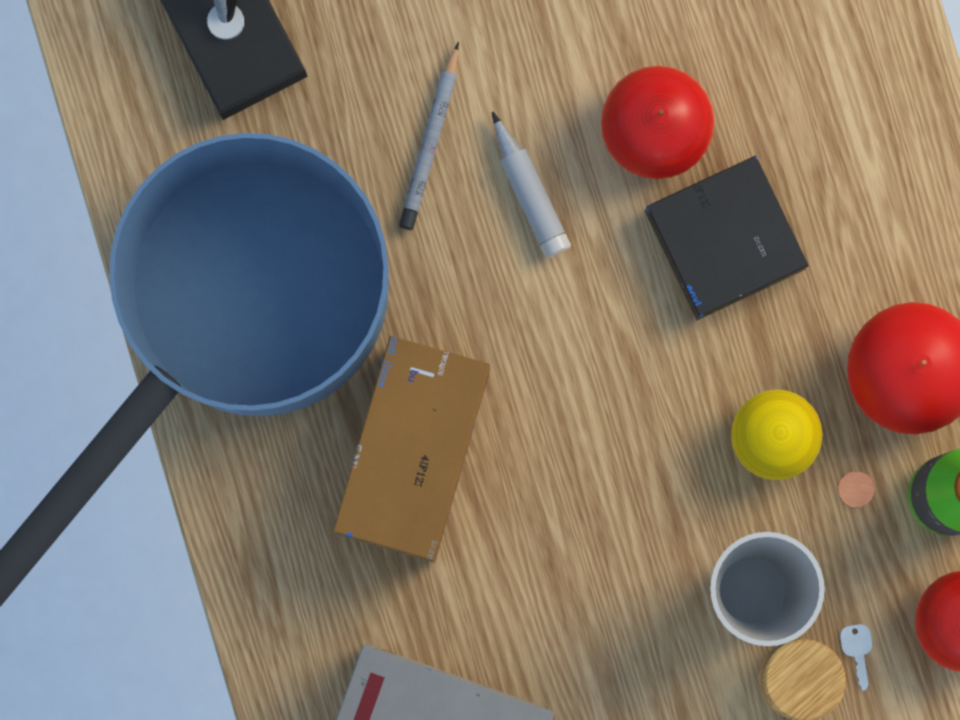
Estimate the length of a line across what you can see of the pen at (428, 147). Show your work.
True size ≈ 12.5 cm
Opposite edges: (405, 228), (458, 42)
Size in the image = √((458 − 405)² + (228 − 42)²) = 193 px
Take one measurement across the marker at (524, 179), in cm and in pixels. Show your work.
True size ≈ 10.1 cm
Opposite edges: (492, 112), (559, 253)
Size in the image = √((559 − 492)² + (253 − 112)²) = 156 px
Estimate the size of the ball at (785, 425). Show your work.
True size ≈ 5.6 cm
Opposite edges: (744, 466), (808, 403)
Size in the image = √((808 − 744)² + (466 − 403)²) = 90 px
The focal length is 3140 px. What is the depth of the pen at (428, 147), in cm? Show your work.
Distance from the camera = focal length × true size / size in the image = 3140 × 12.5 / 193 = 203.4 cm
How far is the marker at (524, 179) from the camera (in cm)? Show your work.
Distance from the camera = focal length × true size / size in the image = 3140 × 10.1 / 156 = 203.3 cm
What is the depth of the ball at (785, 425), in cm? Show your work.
Distance from the camera = focal length × true size / size in the image = 3140 × 5.6 / 90 = 195.4 cm
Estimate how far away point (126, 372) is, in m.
2.87
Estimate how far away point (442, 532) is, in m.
1.95
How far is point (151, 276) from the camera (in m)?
2.00
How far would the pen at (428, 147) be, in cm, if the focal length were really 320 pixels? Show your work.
Distance from the camera = focal length × true size / size in the image = 320 × 12.5 / 193 = 20.7 cm
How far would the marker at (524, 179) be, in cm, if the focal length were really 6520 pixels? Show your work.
Distance from the camera = focal length × true size / size in the image = 6520 × 10.1 / 156 = 422.1 cm
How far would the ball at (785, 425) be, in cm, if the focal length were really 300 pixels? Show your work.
Distance from the camera = focal length × true size / size in the image = 300 × 5.6 / 90 = 18.7 cm
